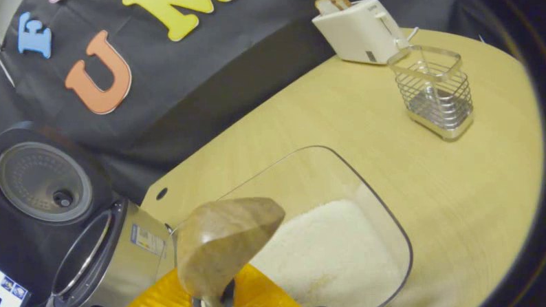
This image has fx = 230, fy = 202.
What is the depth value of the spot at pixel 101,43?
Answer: Estimated at 0.513 meters.
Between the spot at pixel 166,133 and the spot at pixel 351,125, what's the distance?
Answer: It's about 0.612 meters.
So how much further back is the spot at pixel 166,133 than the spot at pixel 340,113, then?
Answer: 0.288 meters.
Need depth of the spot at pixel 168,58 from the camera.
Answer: Depth: 0.588 meters.
